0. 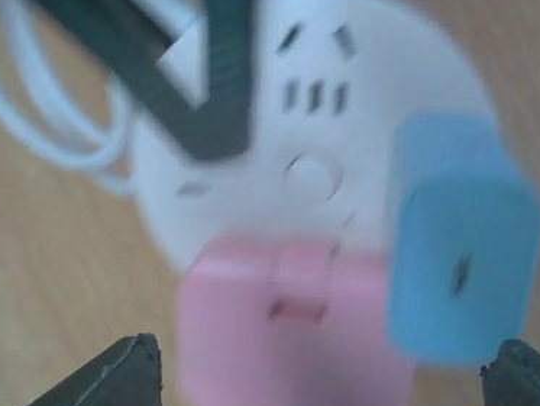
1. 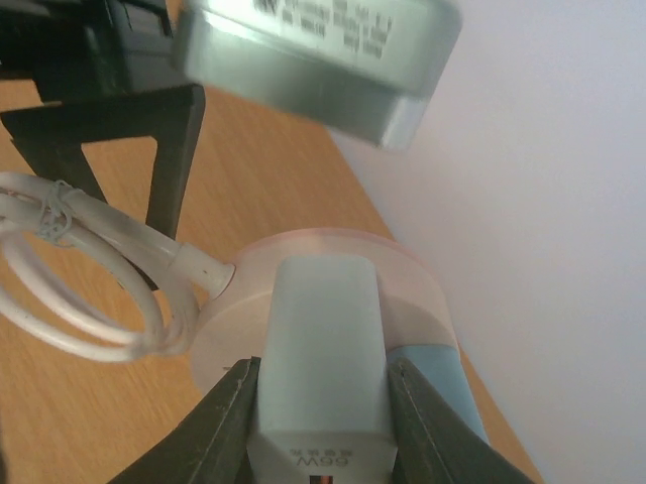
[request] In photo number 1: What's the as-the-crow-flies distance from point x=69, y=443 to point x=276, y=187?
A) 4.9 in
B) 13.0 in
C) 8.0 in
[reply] B
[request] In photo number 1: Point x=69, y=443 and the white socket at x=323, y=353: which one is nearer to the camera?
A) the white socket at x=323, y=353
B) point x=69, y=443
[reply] A
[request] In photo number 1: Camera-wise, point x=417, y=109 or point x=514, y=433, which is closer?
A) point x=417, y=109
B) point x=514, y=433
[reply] A
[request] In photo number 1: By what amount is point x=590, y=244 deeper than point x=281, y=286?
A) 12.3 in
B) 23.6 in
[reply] A
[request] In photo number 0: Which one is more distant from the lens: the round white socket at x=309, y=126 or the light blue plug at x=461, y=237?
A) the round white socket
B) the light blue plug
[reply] A
